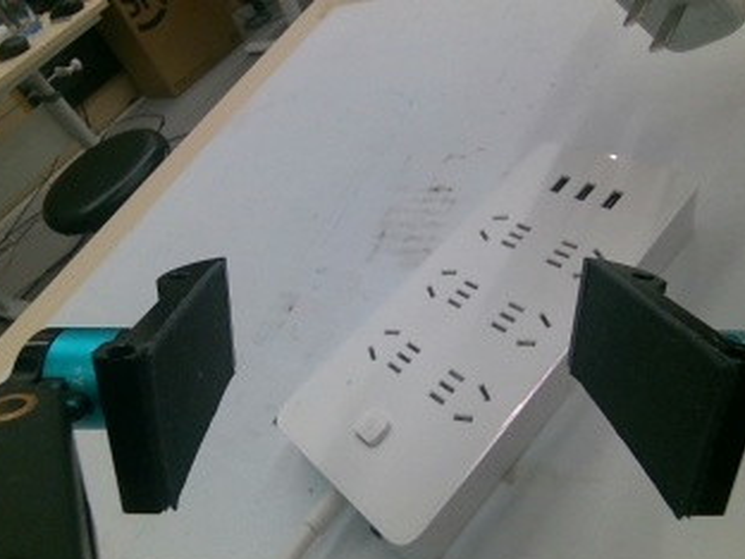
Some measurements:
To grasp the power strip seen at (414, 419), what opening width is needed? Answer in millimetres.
90 millimetres

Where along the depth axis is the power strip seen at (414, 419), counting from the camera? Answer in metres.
0.211 metres

